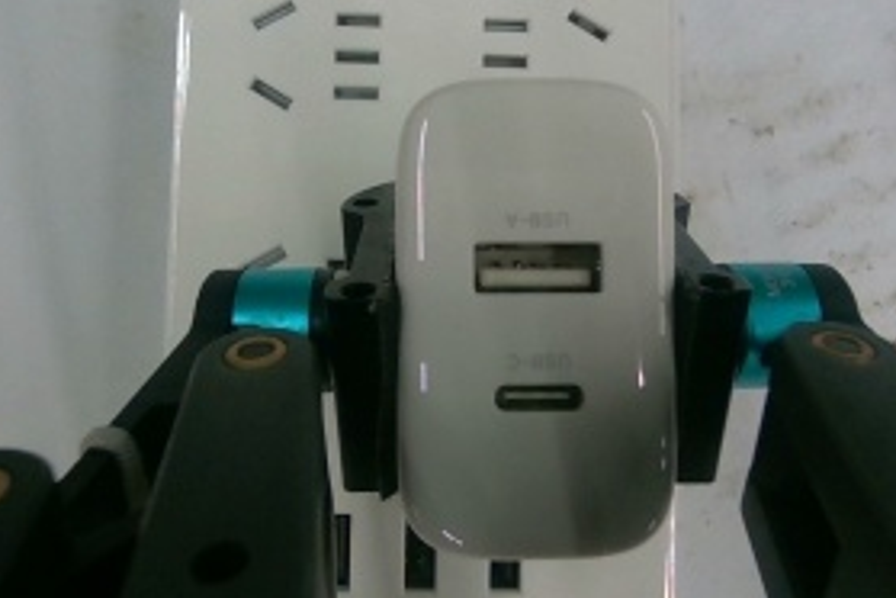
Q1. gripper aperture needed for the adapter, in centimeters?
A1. 3.4cm

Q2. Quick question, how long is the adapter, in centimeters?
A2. 5.9cm

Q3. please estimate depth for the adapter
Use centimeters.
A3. 8.8cm

